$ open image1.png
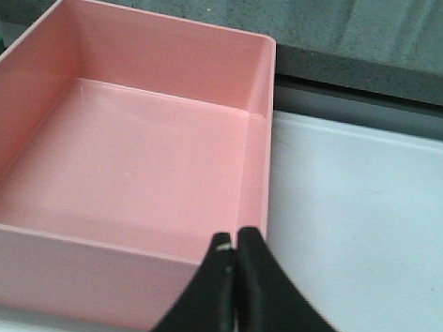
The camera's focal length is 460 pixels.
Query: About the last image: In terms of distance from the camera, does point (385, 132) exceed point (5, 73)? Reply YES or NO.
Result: YES
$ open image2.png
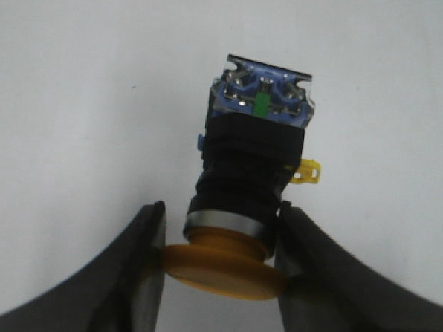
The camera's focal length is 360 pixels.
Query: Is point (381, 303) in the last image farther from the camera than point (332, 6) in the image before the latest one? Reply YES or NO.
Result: NO
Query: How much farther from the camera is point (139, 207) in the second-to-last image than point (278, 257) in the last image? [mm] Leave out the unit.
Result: 308
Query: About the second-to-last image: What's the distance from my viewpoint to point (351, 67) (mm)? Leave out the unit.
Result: 536
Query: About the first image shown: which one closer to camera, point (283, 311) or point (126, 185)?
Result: point (283, 311)
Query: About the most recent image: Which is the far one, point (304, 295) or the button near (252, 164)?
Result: button near (252, 164)
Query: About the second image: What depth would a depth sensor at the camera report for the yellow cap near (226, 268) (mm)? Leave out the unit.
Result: 98
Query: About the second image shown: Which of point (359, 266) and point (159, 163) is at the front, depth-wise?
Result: point (359, 266)
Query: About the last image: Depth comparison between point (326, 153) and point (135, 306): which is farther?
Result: point (326, 153)
